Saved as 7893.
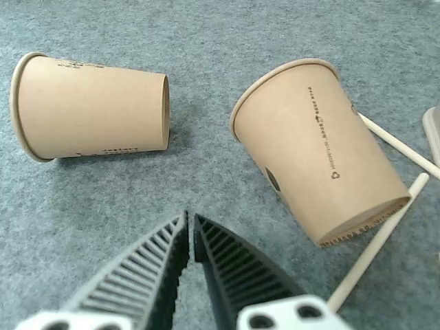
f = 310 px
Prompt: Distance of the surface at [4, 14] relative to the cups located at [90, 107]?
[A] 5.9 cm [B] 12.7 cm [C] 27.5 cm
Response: C

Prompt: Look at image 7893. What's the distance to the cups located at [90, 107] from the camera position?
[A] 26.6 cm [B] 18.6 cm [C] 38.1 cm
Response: B

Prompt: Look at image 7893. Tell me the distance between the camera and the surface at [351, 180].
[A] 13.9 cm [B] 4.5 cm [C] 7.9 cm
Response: A

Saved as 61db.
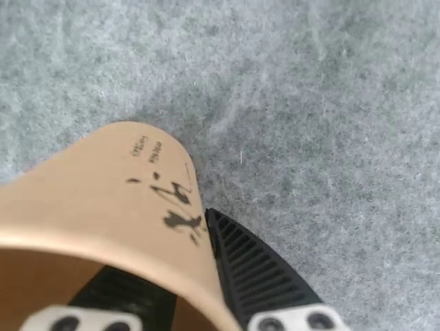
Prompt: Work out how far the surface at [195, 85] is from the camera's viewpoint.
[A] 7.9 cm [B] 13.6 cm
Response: B

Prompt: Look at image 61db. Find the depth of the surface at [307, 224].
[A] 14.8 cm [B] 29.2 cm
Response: A

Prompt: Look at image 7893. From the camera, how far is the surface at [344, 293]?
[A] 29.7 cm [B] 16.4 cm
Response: B

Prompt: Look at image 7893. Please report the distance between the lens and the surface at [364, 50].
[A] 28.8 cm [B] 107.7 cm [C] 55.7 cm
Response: A

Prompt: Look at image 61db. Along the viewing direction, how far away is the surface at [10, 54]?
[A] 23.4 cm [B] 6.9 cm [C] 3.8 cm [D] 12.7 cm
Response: D

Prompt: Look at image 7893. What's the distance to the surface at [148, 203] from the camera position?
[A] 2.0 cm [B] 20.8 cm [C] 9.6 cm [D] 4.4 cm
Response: B

